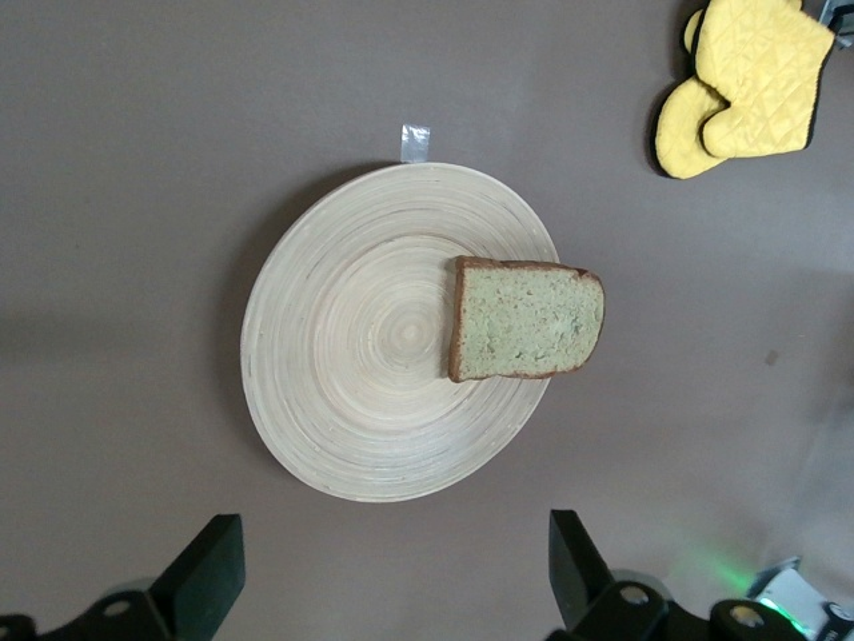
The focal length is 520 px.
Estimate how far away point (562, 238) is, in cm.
52.2
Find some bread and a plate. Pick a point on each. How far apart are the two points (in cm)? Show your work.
Bread: pixel (529, 317), depth ≈ 46.9 cm
Plate: pixel (356, 407), depth ≈ 45.7 cm
Gap in the image plane ≈ 17.4 cm
Depth gap = 46.9 - 45.7 = 1.2 cm
Distance = √(gap in the image plane² + depth gap²) = √(17.4² + 1.2²) = 17.4 cm
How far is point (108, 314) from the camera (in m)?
0.35
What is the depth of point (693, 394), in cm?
71.3
